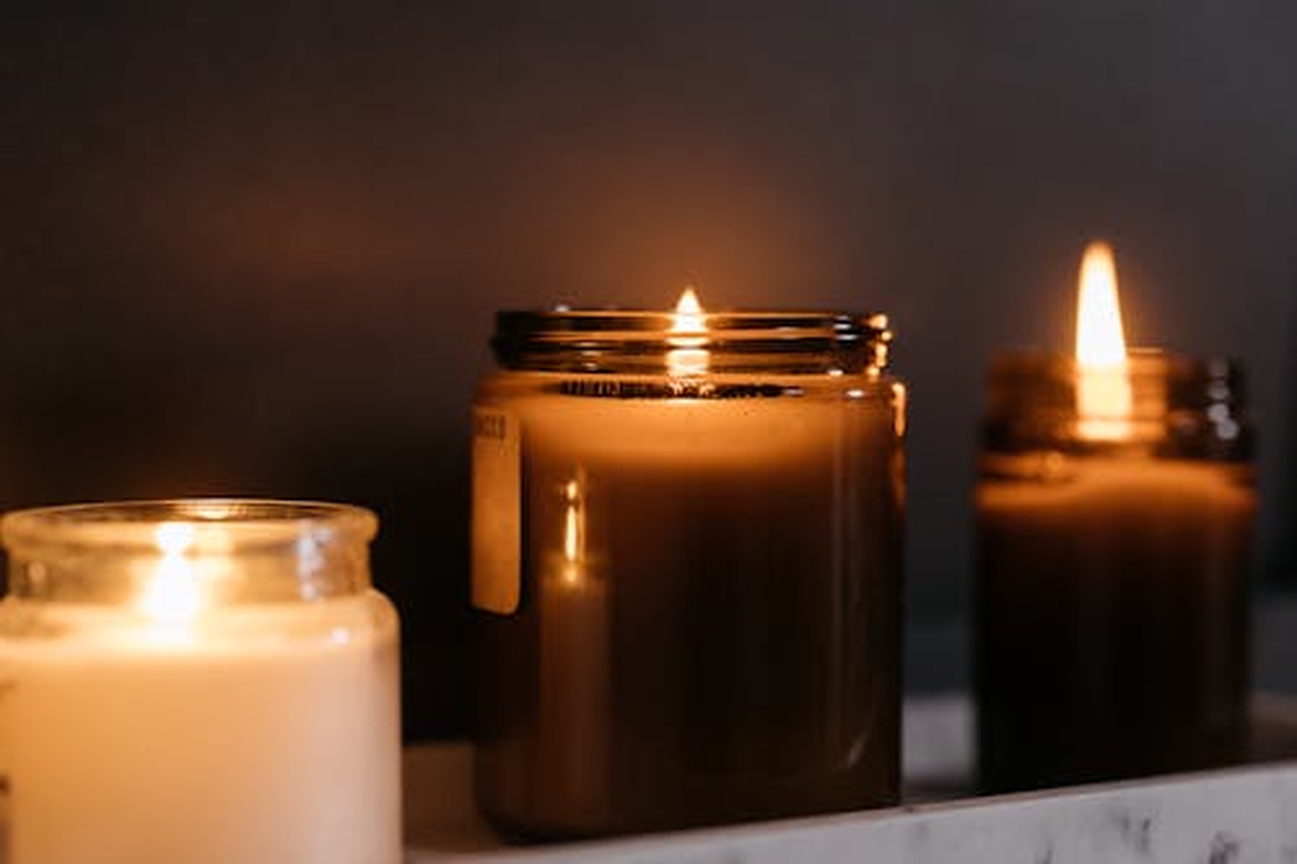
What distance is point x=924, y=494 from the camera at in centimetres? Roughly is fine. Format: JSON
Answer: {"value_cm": 62}
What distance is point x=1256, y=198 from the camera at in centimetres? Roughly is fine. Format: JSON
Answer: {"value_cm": 67}
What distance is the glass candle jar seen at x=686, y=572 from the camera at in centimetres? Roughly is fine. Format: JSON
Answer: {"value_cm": 48}
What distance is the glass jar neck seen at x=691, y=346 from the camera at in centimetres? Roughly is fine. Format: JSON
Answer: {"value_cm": 49}
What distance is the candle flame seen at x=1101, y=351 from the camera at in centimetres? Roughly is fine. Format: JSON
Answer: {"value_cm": 58}
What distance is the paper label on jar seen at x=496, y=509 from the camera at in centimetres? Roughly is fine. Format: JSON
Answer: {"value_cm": 50}
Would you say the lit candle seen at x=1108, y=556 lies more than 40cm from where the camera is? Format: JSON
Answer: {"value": true}
